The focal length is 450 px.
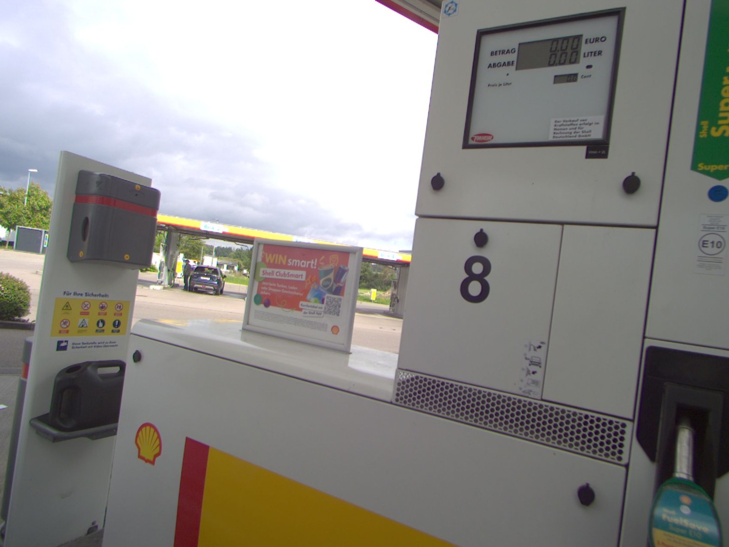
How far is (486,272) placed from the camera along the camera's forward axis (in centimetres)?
2553

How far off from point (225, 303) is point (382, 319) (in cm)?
843

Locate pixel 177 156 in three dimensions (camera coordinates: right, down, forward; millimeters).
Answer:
(-870, -522, 2093)

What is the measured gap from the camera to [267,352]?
29.3ft

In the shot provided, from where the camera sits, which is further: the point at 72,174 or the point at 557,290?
the point at 557,290

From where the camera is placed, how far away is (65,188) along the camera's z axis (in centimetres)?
194

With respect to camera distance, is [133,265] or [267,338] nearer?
[133,265]

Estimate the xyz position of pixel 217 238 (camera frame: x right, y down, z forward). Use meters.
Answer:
(-9.60, -2.21, 29.26)

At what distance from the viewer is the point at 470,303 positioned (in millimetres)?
26209

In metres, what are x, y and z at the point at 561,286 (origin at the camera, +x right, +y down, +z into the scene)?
(11.87, 0.77, 27.20)

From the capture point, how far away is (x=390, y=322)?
24.0m

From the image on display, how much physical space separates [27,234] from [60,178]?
5263 cm

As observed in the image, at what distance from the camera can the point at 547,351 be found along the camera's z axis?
20046 mm

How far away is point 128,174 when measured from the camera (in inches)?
85.0

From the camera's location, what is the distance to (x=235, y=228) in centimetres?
2389

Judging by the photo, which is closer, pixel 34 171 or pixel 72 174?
pixel 72 174

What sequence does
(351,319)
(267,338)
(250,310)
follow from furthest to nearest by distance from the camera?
(351,319), (250,310), (267,338)

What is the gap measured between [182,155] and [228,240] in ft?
84.2

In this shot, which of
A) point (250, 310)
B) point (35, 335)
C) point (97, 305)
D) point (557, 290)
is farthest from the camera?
point (557, 290)

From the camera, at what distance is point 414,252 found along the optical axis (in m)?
31.0

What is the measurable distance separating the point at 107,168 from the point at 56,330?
24.6ft

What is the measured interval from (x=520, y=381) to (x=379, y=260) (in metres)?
18.9

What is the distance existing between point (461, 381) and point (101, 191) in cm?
831
